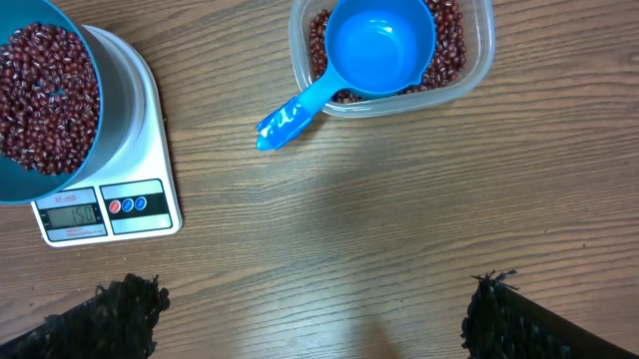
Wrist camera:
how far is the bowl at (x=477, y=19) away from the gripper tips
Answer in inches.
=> around 10.5 in
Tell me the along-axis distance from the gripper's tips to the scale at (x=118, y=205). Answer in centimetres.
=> around 22.1 cm
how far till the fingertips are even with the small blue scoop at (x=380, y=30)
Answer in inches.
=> around 9.7 in
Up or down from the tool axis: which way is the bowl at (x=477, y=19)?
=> up
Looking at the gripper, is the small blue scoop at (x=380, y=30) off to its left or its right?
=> right
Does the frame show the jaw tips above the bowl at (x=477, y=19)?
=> no
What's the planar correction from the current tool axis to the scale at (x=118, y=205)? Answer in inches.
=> left by 8.2 in, down by 3.8 in
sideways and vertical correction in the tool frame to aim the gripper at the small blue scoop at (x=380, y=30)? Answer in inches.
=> right by 2.2 in, up by 2.8 in
